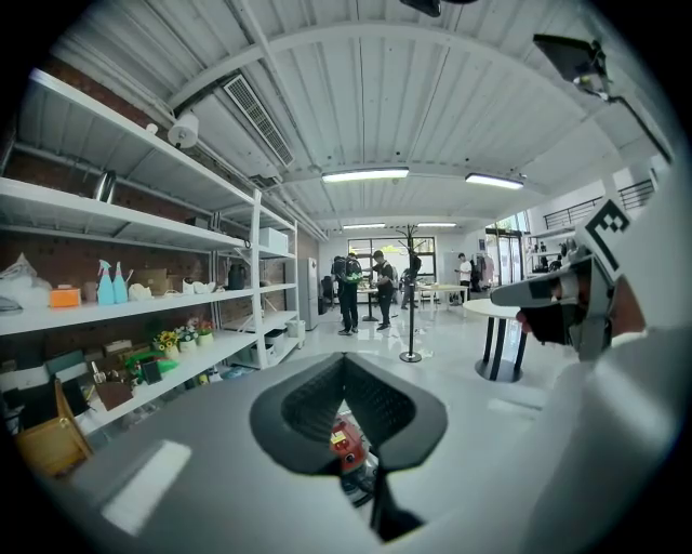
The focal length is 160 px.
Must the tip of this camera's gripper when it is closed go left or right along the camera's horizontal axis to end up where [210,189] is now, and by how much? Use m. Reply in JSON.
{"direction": "left", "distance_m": 1.044}

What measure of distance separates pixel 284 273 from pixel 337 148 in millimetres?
2360

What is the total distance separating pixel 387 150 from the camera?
188.9cm

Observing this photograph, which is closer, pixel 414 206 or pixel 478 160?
pixel 478 160

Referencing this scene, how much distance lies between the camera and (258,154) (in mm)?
1423

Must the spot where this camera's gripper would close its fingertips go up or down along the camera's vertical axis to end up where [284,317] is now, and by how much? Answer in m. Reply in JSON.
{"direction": "down", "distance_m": 0.445}

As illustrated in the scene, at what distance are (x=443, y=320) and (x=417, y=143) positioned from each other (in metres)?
3.391

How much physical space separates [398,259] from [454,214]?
2259mm

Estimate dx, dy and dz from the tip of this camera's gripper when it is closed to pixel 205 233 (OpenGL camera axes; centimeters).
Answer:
(-85.9, 32.4, -69.3)

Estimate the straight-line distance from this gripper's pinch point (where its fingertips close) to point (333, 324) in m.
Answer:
3.603

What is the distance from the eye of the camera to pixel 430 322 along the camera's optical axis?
126.65 inches

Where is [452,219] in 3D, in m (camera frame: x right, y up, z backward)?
(3.053, 1.672, -4.064)

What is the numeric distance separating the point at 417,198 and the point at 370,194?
3.678 ft

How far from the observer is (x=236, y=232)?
177.1cm

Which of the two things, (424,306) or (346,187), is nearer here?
(346,187)

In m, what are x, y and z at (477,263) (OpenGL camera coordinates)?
(5.065, 0.540, -5.311)

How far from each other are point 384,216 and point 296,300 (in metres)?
3.034

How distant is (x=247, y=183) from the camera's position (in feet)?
6.024

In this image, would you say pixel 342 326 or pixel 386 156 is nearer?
pixel 386 156

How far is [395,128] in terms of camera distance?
148.0 cm

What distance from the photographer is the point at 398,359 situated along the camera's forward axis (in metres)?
1.852

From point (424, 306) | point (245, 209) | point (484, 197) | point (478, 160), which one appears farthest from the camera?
point (424, 306)

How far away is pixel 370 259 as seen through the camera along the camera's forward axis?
5404 mm

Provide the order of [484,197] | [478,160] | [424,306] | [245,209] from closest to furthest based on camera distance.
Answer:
1. [245,209]
2. [478,160]
3. [484,197]
4. [424,306]

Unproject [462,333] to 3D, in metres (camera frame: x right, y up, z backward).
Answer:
(2.020, -0.979, -2.413)

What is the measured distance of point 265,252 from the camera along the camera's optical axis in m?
1.568

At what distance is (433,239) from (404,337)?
398.7 cm
